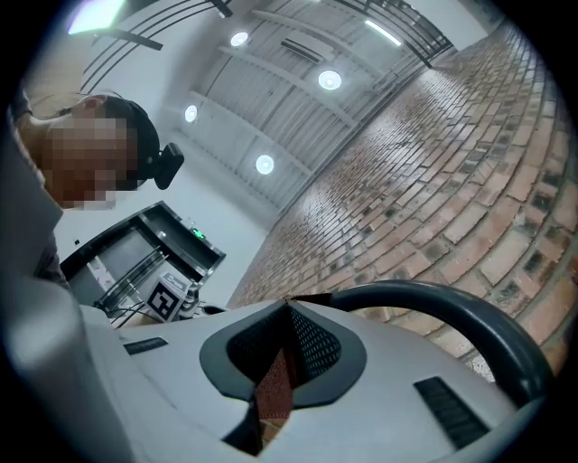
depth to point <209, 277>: 2.20 m
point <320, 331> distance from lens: 0.07 m
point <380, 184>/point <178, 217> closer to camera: point <380, 184>
